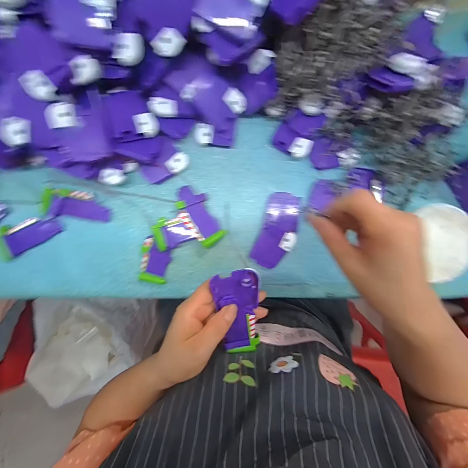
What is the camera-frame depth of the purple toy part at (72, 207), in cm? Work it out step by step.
Edges: (41, 204), (110, 210)
True size across the line of sight ≈ 9.6 cm
Apparent size = sqrt((110 - 41)^2 + (210 - 204)^2) = 69 px
Focal length ≈ 220 px
Distance from the camera = focal length * true size / apparent size = 220 * 9.6 / 69 = 30.6 cm
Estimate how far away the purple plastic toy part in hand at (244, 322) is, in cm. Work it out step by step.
Edges: (235, 270), (235, 353)
True size across the line of sight ≈ 9.6 cm
Apparent size = 353 - 270 = 83 px
Distance from the camera = focal length * true size / apparent size = 220 * 9.6 / 83 = 25.4 cm
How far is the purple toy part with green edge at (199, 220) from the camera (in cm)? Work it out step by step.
Edges: (181, 187), (218, 241)
True size across the line of sight ≈ 9.4 cm
Apparent size = sqrt((218 - 181)^2 + (241 - 187)^2) = 65 px
Distance from the camera = focal length * true size / apparent size = 220 * 9.4 / 65 = 31.8 cm
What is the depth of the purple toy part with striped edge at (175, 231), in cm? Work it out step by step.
Edges: (155, 241), (198, 228)
True size across the line of sight ≈ 6.4 cm
Apparent size = sqrt((198 - 155)^2 + (241 - 228)^2) = 45 px
Distance from the camera = focal length * true size / apparent size = 220 * 6.4 / 45 = 31.3 cm
